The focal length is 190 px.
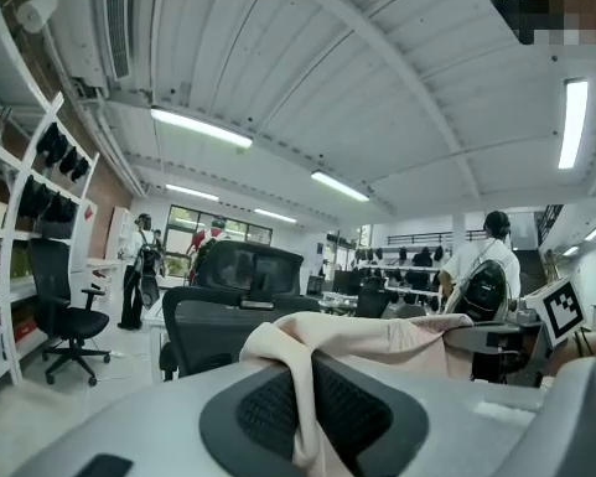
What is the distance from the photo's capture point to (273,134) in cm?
254.9

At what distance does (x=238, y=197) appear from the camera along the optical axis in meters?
4.729

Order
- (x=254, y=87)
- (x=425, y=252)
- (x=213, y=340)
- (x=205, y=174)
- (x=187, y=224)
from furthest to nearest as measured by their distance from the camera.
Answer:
(x=187, y=224) → (x=205, y=174) → (x=425, y=252) → (x=254, y=87) → (x=213, y=340)

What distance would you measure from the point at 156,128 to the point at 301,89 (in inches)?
95.67

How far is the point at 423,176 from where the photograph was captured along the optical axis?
2.751m

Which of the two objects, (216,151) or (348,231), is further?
(348,231)

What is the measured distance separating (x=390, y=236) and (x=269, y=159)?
3.680 meters

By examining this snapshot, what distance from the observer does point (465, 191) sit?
8.911 feet

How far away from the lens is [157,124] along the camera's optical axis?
237.0cm

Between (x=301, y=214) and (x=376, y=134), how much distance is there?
3099 millimetres

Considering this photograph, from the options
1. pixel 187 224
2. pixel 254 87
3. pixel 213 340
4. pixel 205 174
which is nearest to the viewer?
pixel 213 340

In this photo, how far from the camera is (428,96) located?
1.271 metres

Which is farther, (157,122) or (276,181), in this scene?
(276,181)

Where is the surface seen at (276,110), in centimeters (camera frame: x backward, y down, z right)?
(-207.5, -155.9, -26.8)

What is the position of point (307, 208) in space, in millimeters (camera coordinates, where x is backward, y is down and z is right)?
(-5162, -827, 269)

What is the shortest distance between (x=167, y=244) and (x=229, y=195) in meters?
2.254

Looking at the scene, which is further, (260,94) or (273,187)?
(273,187)

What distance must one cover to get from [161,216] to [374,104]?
5.407 meters

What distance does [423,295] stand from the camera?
9.251 ft

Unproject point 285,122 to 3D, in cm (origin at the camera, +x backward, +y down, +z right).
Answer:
(-227.3, -152.8, -17.3)

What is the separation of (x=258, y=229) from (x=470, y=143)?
204.04 inches

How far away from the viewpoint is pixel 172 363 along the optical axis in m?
0.612

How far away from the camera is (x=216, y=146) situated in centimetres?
297.0
